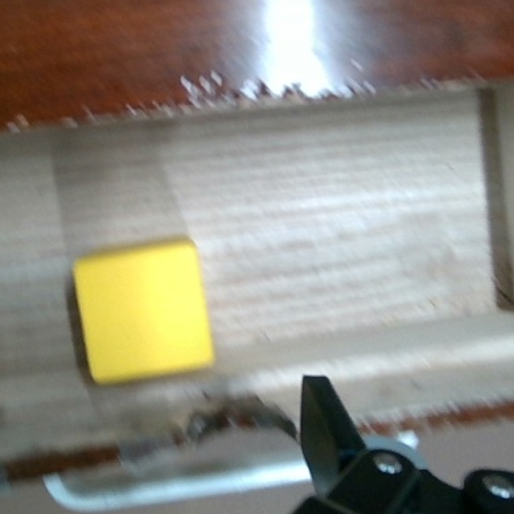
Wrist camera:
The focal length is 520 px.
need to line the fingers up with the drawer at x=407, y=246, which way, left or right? right
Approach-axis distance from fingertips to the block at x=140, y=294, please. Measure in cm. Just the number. 4.5
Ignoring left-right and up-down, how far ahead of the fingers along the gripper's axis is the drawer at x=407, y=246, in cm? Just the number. 9.7
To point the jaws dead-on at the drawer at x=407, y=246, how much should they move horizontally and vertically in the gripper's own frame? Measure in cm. right: 12.1, up: 2.4
